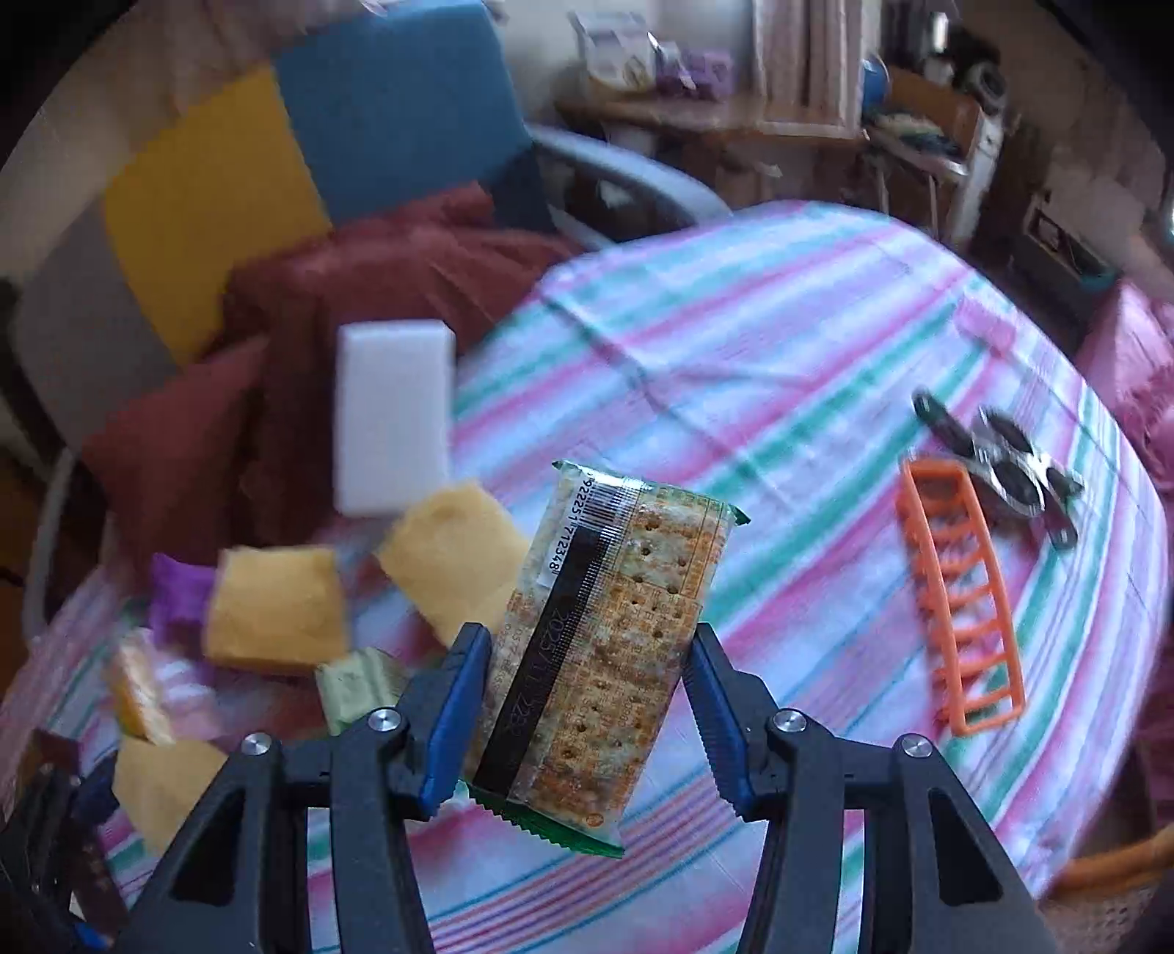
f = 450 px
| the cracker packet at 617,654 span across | 5 cm |
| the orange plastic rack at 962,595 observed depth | 17 cm |
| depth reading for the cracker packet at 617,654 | 10 cm |
